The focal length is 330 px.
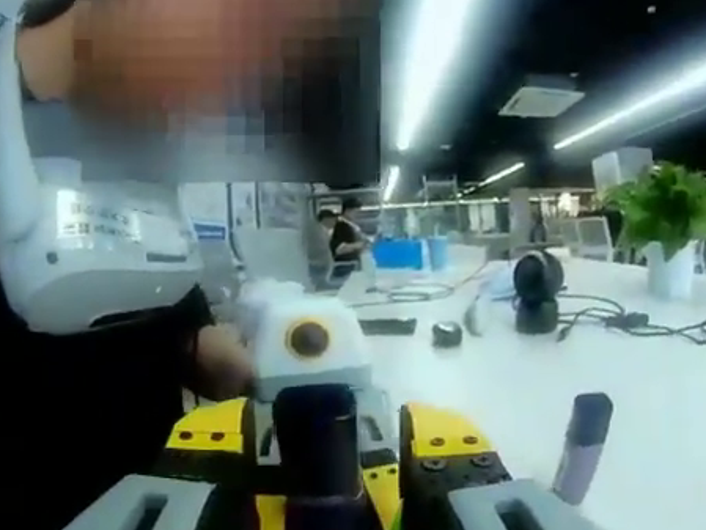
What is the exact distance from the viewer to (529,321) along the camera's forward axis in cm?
51.5

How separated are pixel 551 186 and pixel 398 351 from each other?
201.22 inches

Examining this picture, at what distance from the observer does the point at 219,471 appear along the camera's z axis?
6.2 cm

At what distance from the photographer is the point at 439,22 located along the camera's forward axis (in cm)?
212.9

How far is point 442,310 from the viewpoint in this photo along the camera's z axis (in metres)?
0.763

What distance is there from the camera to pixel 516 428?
0.860 feet

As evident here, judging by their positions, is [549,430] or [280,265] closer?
[549,430]

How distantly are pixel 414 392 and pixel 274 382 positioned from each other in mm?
236

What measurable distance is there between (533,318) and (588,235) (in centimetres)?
305.2

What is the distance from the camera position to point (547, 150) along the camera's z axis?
4.416 metres

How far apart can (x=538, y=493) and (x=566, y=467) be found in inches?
5.93

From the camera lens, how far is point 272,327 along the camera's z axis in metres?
0.189

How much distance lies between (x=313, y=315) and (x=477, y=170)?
19.557ft

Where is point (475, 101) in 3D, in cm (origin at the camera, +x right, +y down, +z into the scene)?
(157.5, -204.3, 364.9)

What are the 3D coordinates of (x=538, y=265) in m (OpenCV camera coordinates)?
(0.312, 0.003, 0.499)

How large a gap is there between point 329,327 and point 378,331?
0.457 meters

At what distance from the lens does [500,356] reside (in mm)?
444

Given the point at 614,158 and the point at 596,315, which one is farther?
the point at 614,158

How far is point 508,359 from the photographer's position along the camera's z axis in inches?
16.93

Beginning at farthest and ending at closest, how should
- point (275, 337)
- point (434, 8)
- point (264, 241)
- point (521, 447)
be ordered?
point (434, 8), point (264, 241), point (521, 447), point (275, 337)

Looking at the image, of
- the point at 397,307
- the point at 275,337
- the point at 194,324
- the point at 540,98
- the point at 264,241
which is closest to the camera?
the point at 275,337

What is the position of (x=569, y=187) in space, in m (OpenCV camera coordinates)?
(3.274, -1.105, 4.143)
